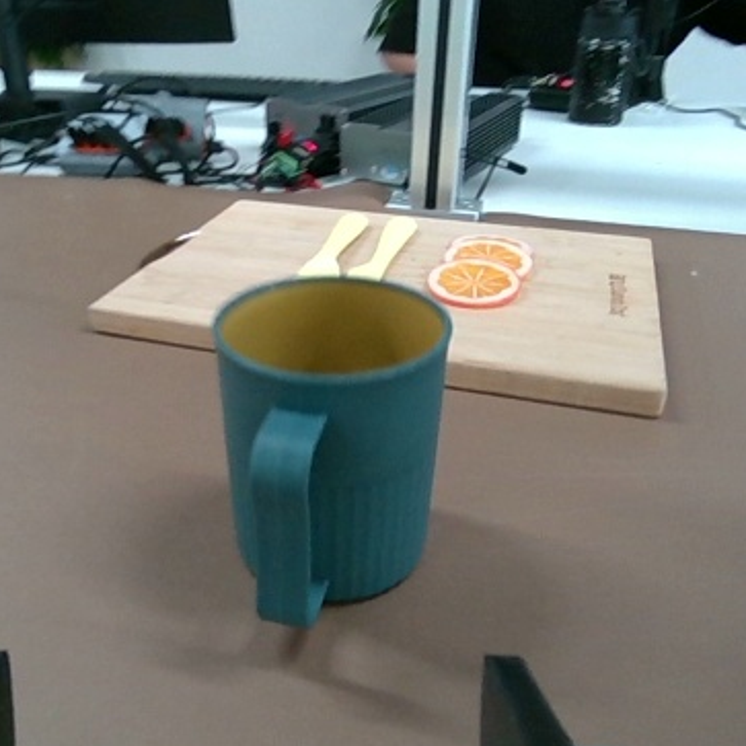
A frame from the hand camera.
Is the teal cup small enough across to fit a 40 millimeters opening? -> No
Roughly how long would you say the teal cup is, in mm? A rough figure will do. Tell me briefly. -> Roughly 120 millimeters at its longest.
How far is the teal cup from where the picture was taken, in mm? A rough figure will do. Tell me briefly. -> About 314 millimeters.
